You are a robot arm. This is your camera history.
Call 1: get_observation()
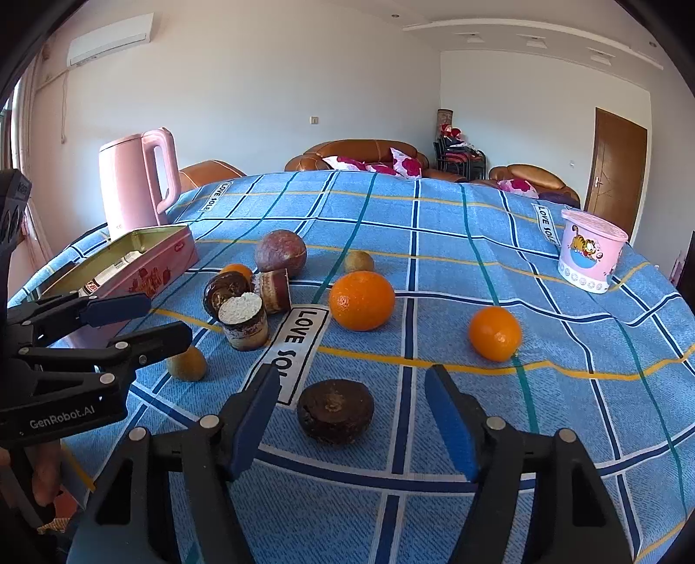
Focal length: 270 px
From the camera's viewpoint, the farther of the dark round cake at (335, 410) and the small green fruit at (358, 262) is the small green fruit.
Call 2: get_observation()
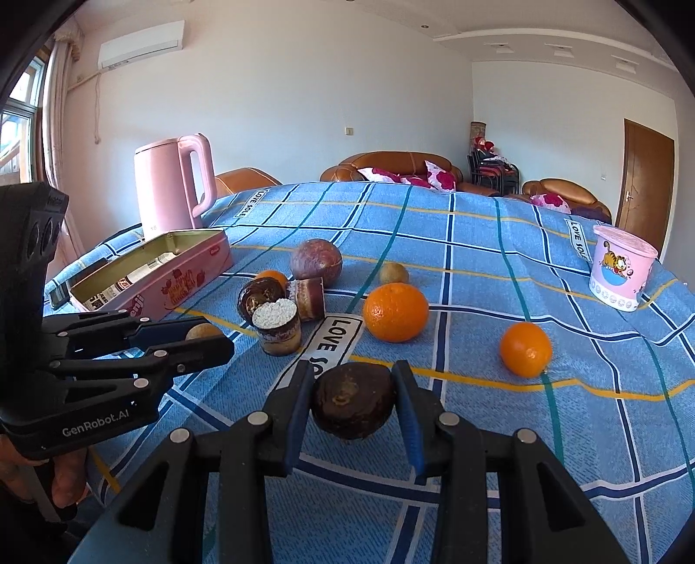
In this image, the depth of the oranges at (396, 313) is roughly 177 mm.
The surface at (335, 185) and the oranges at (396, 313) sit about 392 mm from each other.
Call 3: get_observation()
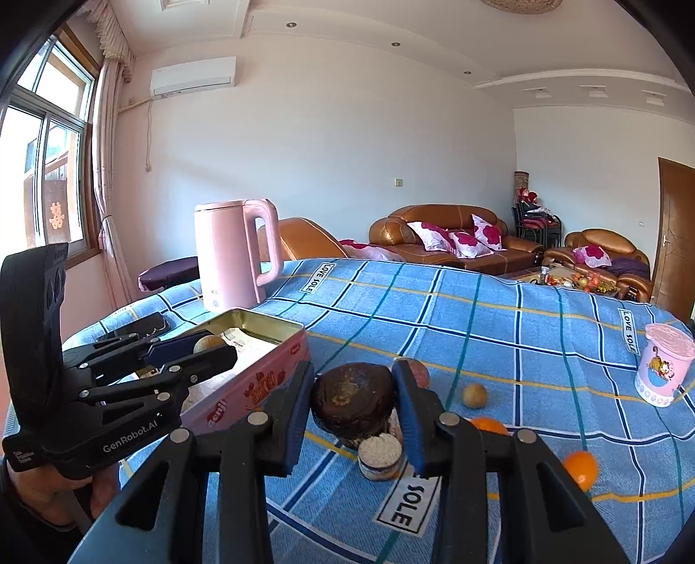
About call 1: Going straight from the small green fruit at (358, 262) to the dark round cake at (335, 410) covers 158 mm.
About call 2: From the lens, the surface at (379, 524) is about 84 mm away.
